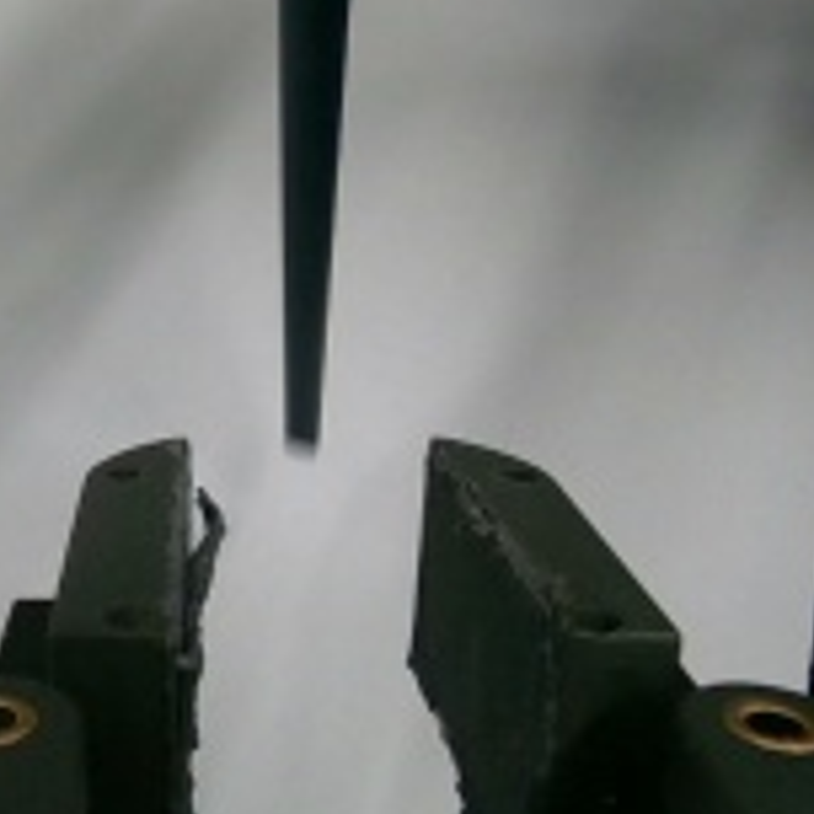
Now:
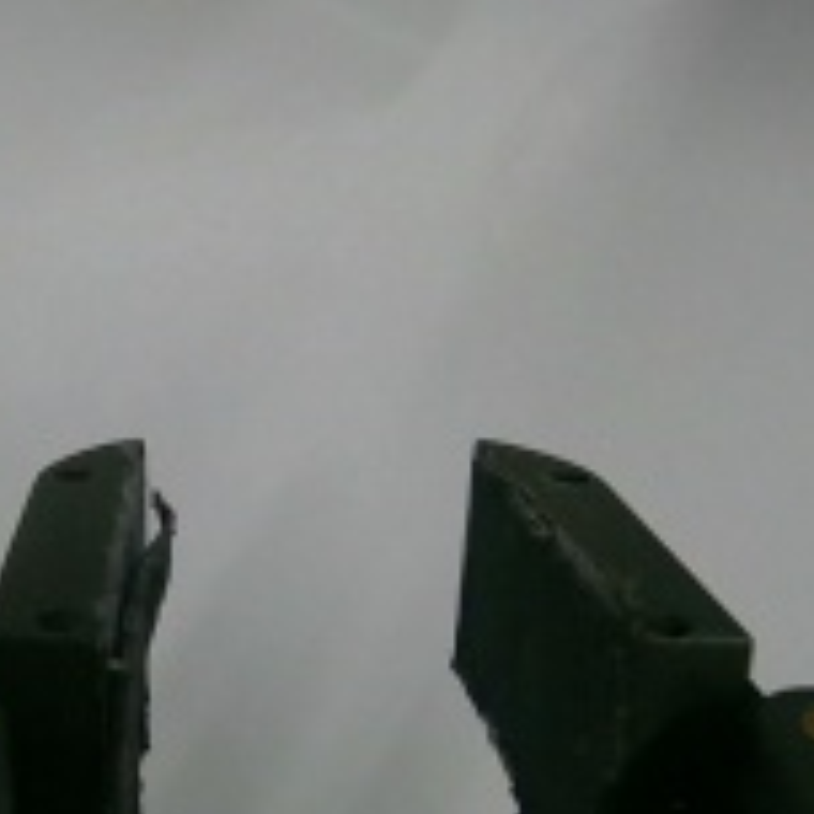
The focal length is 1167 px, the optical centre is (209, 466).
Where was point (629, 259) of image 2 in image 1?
[379, 441]
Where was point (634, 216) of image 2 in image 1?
[384, 389]
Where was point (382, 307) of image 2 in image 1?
hidden
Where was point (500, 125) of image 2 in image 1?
[238, 295]
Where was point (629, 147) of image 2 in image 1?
[376, 306]
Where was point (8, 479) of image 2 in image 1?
out of view
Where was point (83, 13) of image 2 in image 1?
out of view
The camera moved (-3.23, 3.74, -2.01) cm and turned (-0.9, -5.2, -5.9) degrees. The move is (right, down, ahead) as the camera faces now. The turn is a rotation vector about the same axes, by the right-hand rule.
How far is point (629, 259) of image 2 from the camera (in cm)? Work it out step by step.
Match in image 1: (379, 441)
Lens distortion: small
With the camera's turn undone = (379, 441) rotated by (0.9, 5.2, 5.9) degrees = (491, 446)
Parallax in y = 446 - 259 = 187 px
Pixels from centre = 446 - 466 = -20 px
Depth = (focal length · move down - pixels from centre · move ahead) / parallax = (1167 · 3.74 - (-20) · (-2.01)) / 187 = (4364.58 - 40.2) / 187 = 4324.38 / 187 = 23.1 cm
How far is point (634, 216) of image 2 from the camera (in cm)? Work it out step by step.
Match in image 1: (384, 389)
Lens distortion: small
With the camera's turn undone = (384, 389) rotated by (0.9, 5.2, 5.9) degrees = (502, 393)
Parallax in y = 393 - 216 = 177 px
Pixels from centre = 393 - 466 = -73 px
Depth = (focal length · move down - pixels from centre · move ahead) / parallax = (1167 · 3.74 - (-73) · (-2.01)) / 177 = (4364.58 - 146.73) / 177 = 4217.85 / 177 = 23.8 cm
